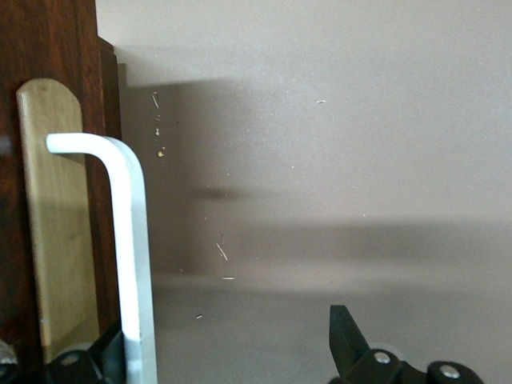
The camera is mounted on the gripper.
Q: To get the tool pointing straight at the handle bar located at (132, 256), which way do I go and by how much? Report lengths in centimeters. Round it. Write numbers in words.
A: Left by four centimetres, then up by four centimetres.
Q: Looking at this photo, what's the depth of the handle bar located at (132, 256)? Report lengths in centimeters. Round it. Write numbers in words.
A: Eleven centimetres.
